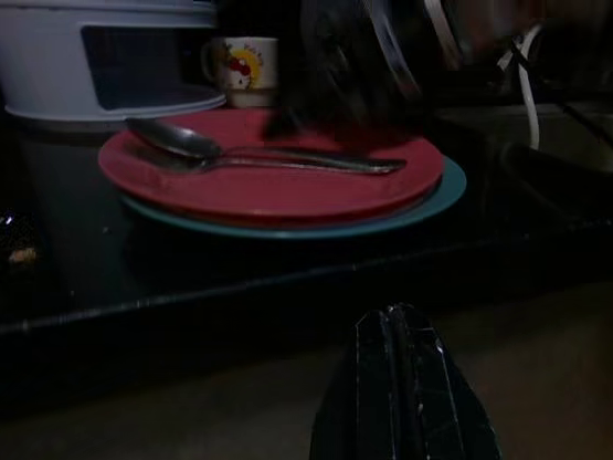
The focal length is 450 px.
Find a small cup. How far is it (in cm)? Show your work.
Location: (241, 69)
Edges: (217, 71), (277, 71)
Apparent size = 277 - 217 = 60 px
True size ≈ 7.6 cm
Distance from the camera = focal length * true size / apparent size = 450 * 7.6 / 60 = 57.0 cm
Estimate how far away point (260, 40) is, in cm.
54.7
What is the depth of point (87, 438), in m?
0.23
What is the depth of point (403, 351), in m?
0.09
